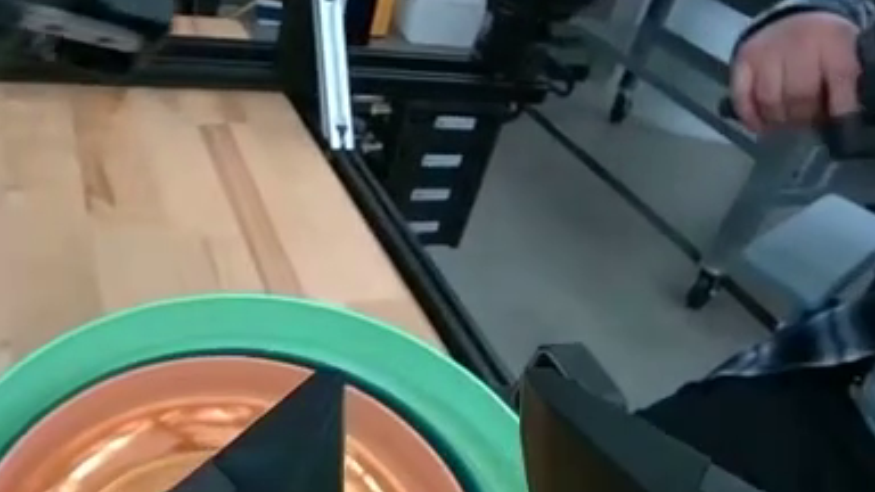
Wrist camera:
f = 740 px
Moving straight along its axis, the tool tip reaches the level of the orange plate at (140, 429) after 0.158 metres.
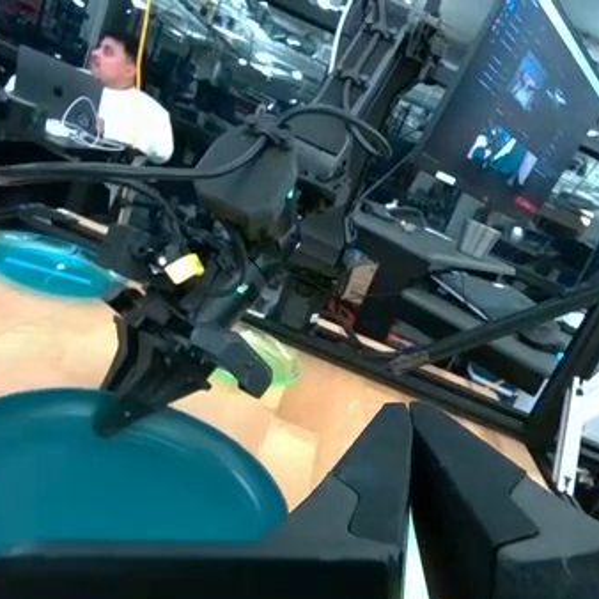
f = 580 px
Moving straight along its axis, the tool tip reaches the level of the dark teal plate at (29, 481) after 0.184 metres.
